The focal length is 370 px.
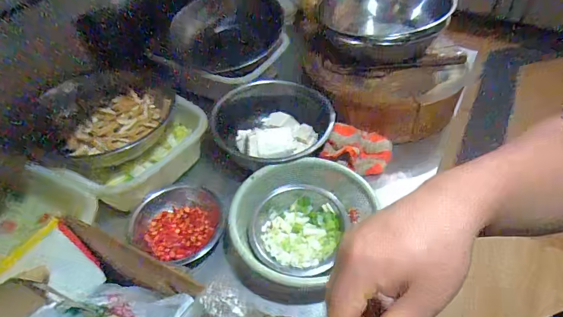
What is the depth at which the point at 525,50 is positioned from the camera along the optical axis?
29.81 inches

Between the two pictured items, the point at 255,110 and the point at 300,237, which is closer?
the point at 300,237

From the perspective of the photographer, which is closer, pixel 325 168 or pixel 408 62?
pixel 325 168

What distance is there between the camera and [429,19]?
91.9 cm

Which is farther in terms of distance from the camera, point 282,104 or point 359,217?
point 282,104

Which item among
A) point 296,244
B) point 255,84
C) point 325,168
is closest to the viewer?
point 296,244

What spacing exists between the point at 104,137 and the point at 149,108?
129 millimetres

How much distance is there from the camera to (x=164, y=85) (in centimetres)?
82.3

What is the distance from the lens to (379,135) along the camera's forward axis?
81.3 cm

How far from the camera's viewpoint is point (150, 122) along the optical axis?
0.746m

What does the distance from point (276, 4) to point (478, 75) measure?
48.8 centimetres

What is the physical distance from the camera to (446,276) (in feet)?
0.770

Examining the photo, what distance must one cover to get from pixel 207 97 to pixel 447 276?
2.308ft

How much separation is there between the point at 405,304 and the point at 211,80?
2.293 ft

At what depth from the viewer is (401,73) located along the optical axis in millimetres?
842

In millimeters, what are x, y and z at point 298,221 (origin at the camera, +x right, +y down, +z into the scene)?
(30, 110, 648)

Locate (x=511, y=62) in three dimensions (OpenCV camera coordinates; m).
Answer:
(0.489, -0.206, 0.789)

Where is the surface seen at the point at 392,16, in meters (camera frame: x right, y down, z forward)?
(0.288, -0.370, 0.962)

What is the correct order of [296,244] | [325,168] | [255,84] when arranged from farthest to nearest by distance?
1. [255,84]
2. [325,168]
3. [296,244]

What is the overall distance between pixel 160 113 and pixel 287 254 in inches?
17.28

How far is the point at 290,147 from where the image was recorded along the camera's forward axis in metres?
0.782

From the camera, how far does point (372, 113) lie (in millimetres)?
846

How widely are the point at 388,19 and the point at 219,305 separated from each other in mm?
901
